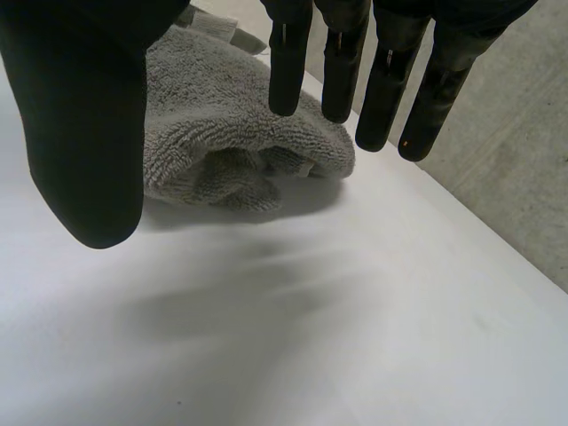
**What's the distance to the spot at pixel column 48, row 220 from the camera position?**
11.3 inches

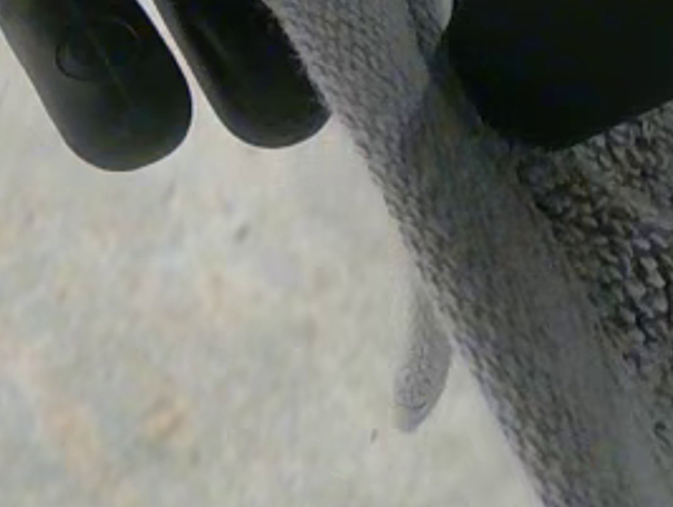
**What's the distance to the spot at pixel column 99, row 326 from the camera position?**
27.7 inches

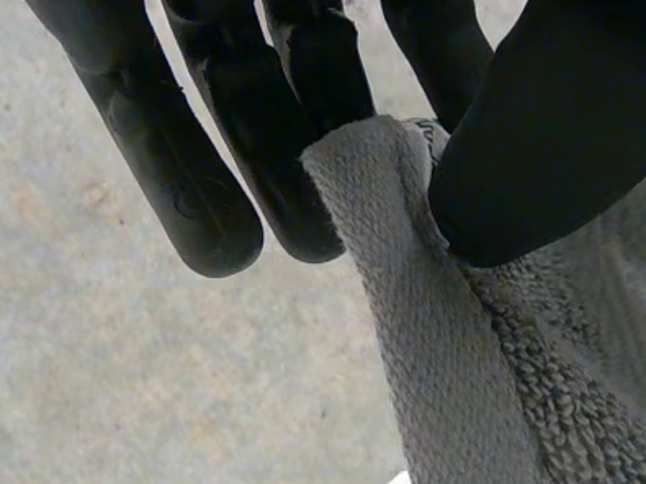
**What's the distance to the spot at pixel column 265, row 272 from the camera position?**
25.9 inches

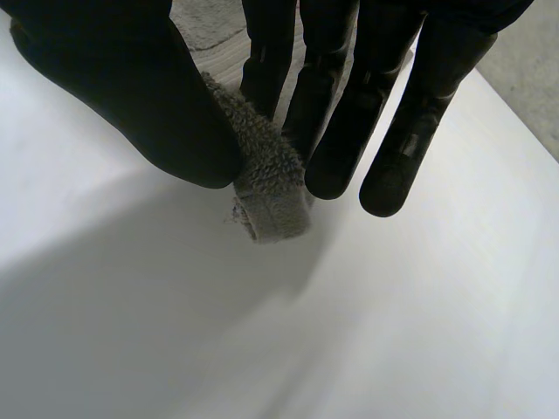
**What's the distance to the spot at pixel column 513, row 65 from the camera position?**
19.9 inches

